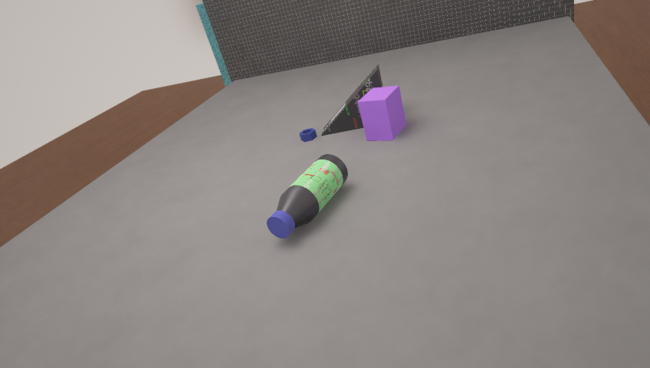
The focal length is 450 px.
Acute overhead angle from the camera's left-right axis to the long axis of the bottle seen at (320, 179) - 61°
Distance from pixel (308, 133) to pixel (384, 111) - 6.2 inches
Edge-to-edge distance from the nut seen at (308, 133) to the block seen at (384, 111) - 4.3 inches
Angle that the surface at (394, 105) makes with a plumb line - 0°
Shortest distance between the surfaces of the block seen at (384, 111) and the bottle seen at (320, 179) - 5.3 inches
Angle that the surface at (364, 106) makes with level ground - 90°
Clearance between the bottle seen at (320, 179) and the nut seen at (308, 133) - 7.0 inches
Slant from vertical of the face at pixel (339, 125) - 0°
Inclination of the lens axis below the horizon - 26°
